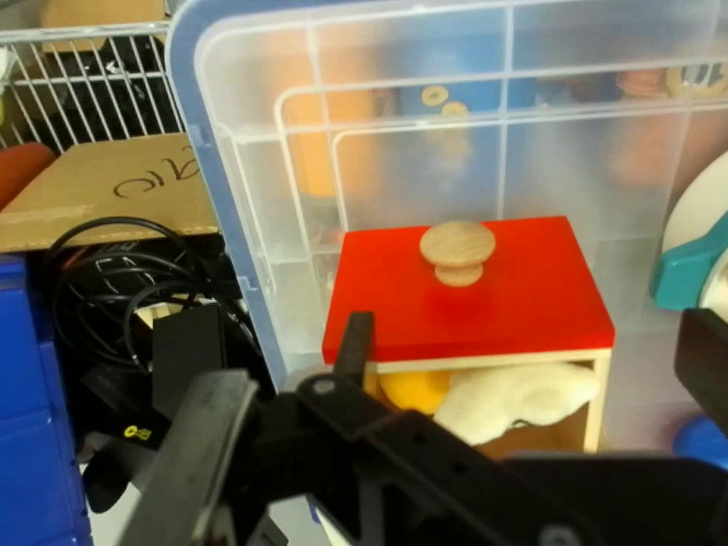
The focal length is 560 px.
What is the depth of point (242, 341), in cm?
50.7
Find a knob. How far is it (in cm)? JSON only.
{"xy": [458, 243], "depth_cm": 23.6}
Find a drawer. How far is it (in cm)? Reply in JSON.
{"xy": [506, 312], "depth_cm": 22.8}
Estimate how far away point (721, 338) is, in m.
0.134
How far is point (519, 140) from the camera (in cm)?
27.3
